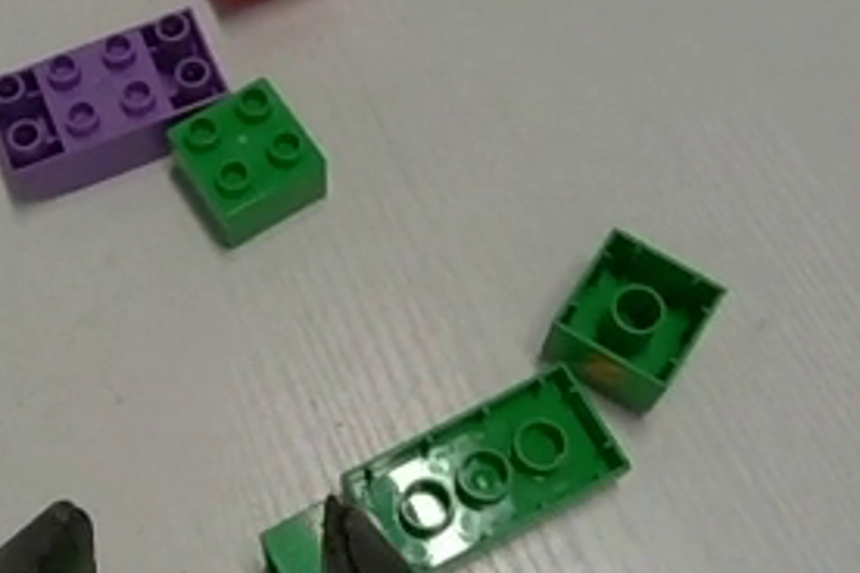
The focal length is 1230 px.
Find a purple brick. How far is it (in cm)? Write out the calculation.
Pixel: (79, 116)
Edge pixels: (85, 47), (129, 170)
Apparent span = sqrt((129 - 85)**2 + (170 - 47)**2) = 131 px
Physical span ~ 3.6 cm
Distance = focal length * physical span / apparent span = 1230 * 3.6 / 131 = 33.8 cm
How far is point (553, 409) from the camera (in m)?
0.31
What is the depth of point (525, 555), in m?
0.30
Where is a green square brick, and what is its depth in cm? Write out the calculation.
Pixel: (624, 331)
Edge pixels: (592, 388), (668, 259)
Apparent span = sqrt((668 - 592)**2 + (388 - 259)**2) = 150 px
Physical span ~ 3.7 cm
Distance = focal length * physical span / apparent span = 1230 * 3.7 / 150 = 30.3 cm
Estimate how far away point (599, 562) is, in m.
0.30
